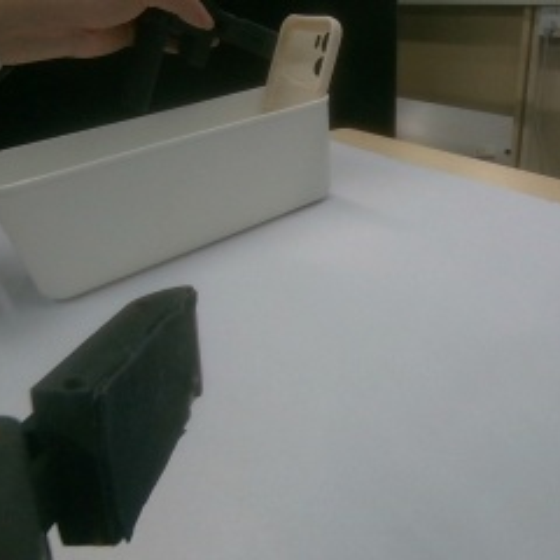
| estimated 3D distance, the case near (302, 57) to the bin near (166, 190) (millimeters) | 192 |
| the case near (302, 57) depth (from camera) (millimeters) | 471 |
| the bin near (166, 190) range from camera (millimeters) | 380 |
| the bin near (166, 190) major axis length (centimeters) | 25.8 |
